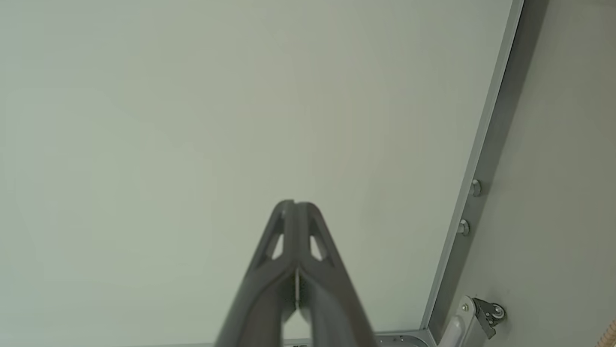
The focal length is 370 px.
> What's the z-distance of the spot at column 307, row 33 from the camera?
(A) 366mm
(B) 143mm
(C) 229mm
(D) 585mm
D
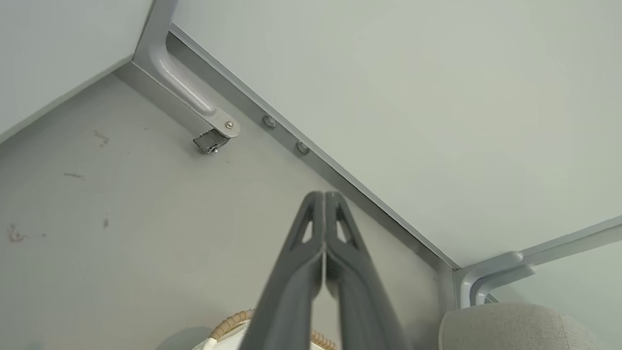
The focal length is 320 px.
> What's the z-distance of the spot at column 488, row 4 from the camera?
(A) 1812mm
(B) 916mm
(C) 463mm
C
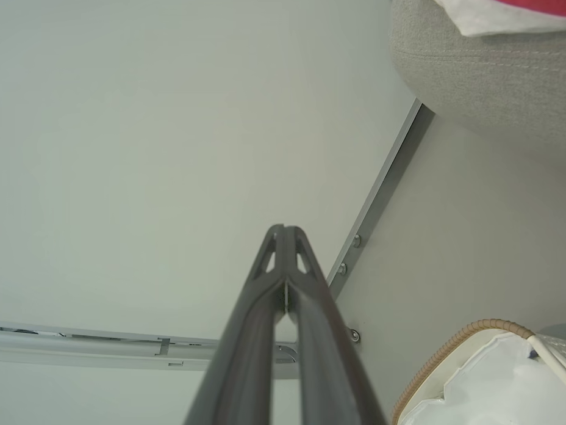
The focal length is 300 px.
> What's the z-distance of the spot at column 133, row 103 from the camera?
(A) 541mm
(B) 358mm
A
